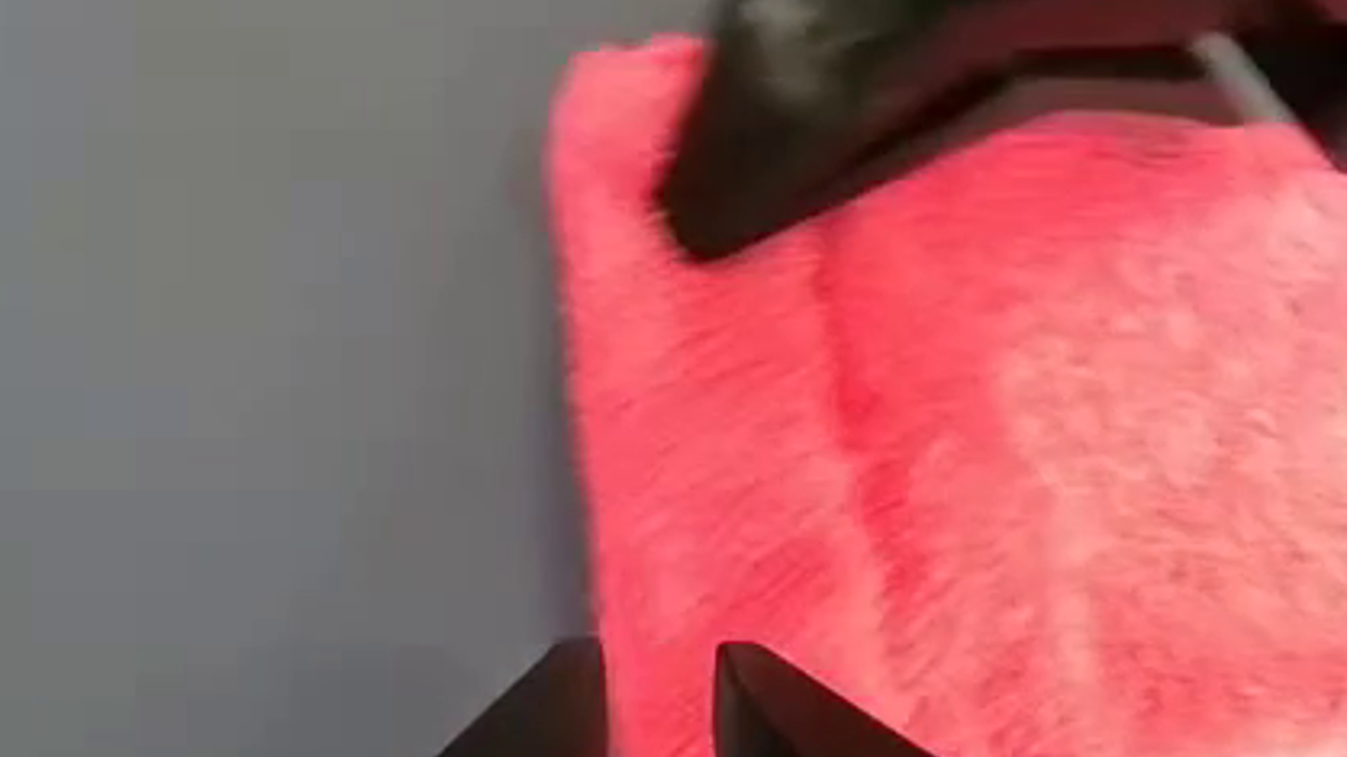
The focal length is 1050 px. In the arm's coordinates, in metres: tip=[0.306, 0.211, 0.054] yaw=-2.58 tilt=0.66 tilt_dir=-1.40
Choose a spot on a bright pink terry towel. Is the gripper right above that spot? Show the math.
Bright pink terry towel: at (1058, 449)
Going straight down, the gripper lands at: (514, 710)
Offset right in the image ≈ 0.092 m
Offset up in the image ≈ 0.045 m
Image right, in the arm's axes = (cos(yaw), sin(yaw)) = (cos(-2.58), sin(-2.58)) = (-0.846, -0.533)
Image up, in the arm's axes = (-sin(yaw), cos(yaw)) = (0.533, -0.846)
Move = offset right * image right + offset up * image up = 0.092 * (-0.846, -0.533) + 0.045 * (0.533, -0.846) = (-0.054, -0.087) m
New position = tip + move = (0.306, 0.211) + (-0.054, -0.087) = (0.252, 0.124) m
Distance to move = sqrt((-0.054)^2 + (-0.087)^2) = 0.102 m
Lined up (within 0.02 m)? 0.102 >= 0.02, so no
